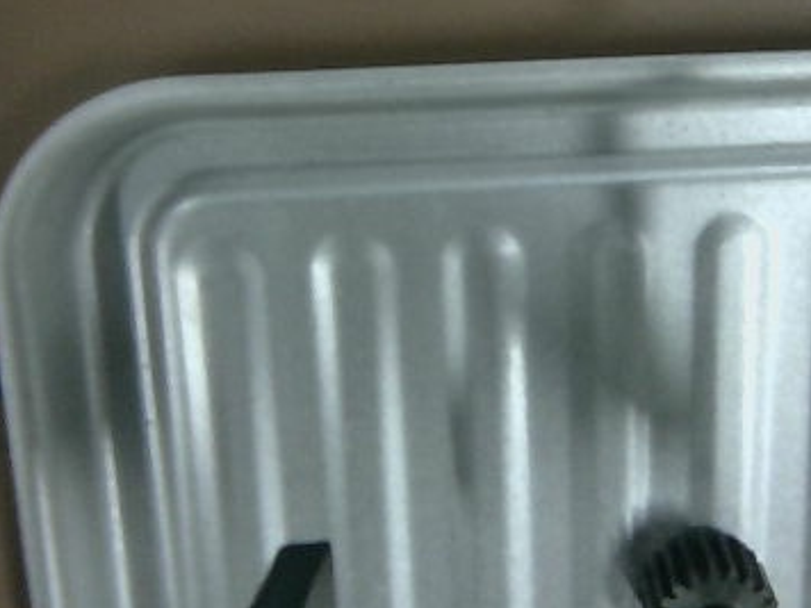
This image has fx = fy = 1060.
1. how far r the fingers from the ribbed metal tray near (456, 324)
Approximately 45 millimetres
